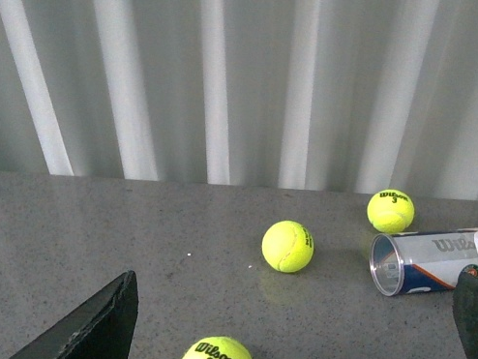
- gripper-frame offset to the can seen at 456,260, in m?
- The fingertips will meet the can seen at 456,260 after a gripper-frame move of 0.224 metres right, 0.209 metres down and 0.279 metres forward.
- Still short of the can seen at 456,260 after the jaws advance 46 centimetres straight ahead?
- No.
